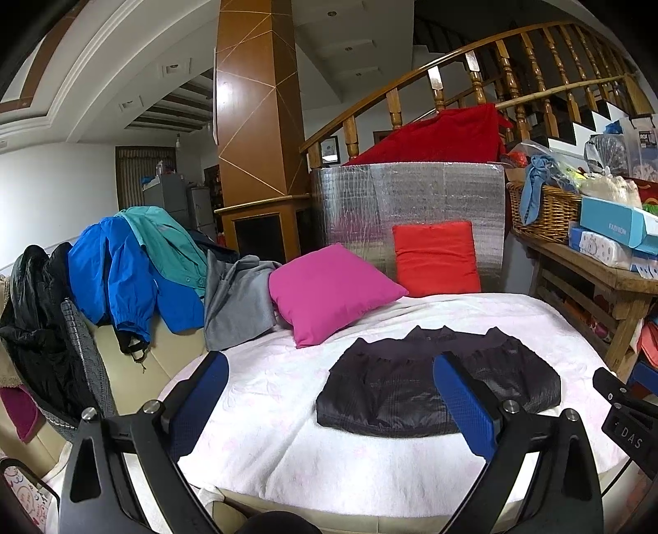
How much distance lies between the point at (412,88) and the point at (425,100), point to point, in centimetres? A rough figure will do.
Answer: 32cm
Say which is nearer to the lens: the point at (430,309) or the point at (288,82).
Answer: The point at (430,309)
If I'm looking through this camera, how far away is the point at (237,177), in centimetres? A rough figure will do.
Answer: 112cm
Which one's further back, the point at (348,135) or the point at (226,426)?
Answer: The point at (348,135)
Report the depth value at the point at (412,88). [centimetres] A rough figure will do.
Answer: 327cm
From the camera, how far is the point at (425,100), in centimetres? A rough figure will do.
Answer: 329cm
